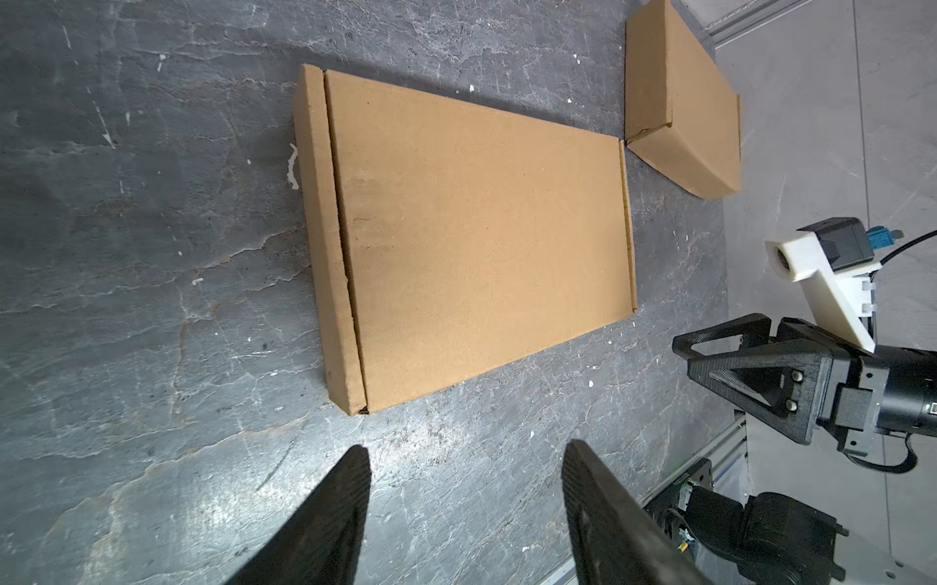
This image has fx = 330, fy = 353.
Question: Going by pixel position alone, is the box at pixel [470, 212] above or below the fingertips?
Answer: above

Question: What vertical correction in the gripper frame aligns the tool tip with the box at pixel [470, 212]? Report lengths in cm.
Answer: 3 up

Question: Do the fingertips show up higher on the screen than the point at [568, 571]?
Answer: yes

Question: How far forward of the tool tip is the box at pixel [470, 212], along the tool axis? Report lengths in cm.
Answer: 14

